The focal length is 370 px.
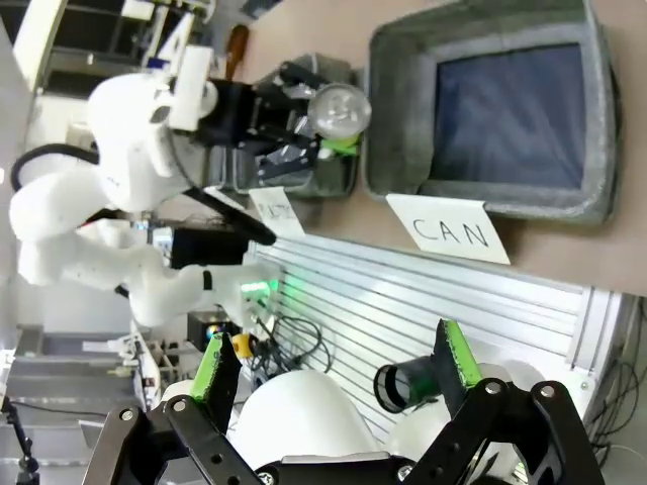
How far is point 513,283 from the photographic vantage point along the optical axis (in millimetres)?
503

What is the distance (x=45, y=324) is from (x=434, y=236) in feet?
21.341

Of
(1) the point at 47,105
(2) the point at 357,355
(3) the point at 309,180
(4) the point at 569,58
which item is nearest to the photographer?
(4) the point at 569,58

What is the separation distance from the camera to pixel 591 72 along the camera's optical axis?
27.1 centimetres

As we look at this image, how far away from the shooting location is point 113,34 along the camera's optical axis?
489.1cm

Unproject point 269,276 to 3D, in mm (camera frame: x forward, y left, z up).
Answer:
(1060, 157, -76)

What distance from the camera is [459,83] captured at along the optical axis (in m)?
0.418

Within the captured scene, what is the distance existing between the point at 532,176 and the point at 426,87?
191 millimetres

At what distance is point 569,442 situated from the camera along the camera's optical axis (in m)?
0.072

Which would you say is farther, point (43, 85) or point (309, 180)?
point (43, 85)

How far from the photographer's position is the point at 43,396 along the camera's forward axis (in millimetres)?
3138

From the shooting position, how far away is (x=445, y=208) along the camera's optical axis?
0.348m

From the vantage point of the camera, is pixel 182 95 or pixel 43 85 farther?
pixel 43 85

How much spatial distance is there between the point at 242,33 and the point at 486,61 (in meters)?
0.853

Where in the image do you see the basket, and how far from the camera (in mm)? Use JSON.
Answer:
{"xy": [399, 112], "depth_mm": 457}

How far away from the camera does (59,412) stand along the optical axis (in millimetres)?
2993

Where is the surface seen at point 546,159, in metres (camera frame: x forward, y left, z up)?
(0.333, -0.234, 0.096)

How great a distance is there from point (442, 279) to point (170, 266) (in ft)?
5.530
